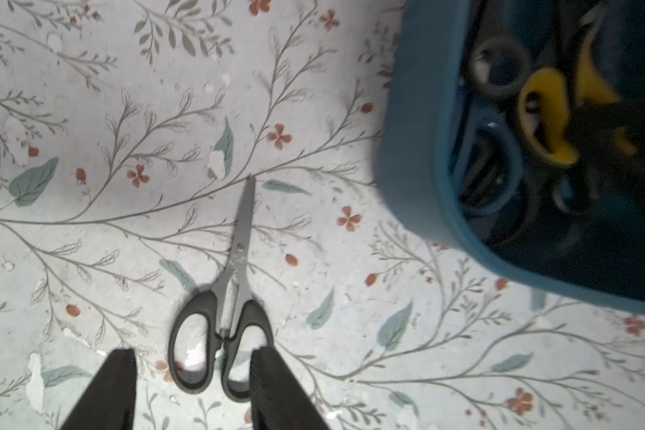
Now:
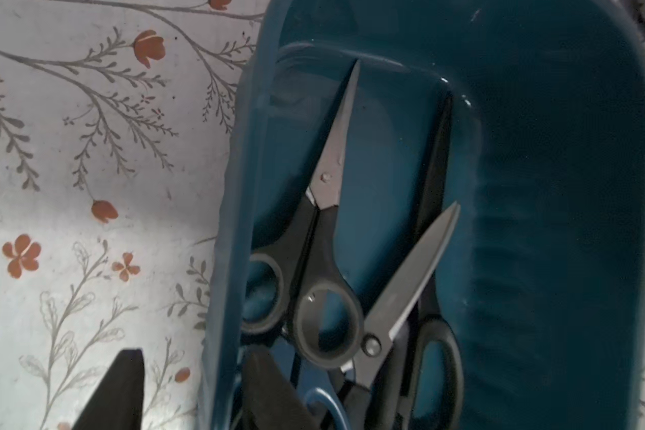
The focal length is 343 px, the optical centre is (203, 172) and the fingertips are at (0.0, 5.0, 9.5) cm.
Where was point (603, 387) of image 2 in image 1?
out of view
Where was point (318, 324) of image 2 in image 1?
[489, 75]
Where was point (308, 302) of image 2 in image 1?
[480, 59]
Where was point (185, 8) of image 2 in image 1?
out of view
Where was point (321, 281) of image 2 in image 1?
[491, 38]
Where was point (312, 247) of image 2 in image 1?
[482, 19]
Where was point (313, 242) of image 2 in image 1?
[483, 16]
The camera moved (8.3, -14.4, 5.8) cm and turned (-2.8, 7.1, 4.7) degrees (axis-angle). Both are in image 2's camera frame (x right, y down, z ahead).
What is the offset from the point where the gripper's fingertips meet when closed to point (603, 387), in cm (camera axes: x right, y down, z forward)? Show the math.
In image 1: out of view, so can't triangulate
Estimated depth ≈ 14.1 cm
Right of the camera ≈ 16.5 cm
Down from the camera ≈ 8.3 cm
From the fingertips = (right, down, depth) - fingertips = (16.5, 8.3, 14.1) - (0.0, 5.0, 9.5) = (16.5, 3.3, 4.6) cm
Between the fingers? no
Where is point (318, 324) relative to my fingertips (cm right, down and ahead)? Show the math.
In image 1: (489, 75)
Lens distortion: small
With the camera's turn undone = (489, 75) rotated by (2.8, -7.1, -4.7) degrees = (419, 46)
Disparity in y = 46 - 324 = -278 px
Pixels from centre = 46 - 172 = -126 px
Depth = (focal length × move down - pixels from centre × move ahead) / disparity = (343 × (-14.4) - (-126) × 5.8) / (-278) = (-4939.2 - (-730.8)) / (-278) = -4208.4 / (-278) = 15.1 cm
Right of the camera ≈ 5.1 cm
Down from the camera ≈ 6.3 cm
From the fingertips = (right, down, depth) - fingertips = (5.1, 6.3, 15.1) - (0.0, 5.0, 9.5) = (5.1, 1.3, 5.6) cm
Between the fingers? no
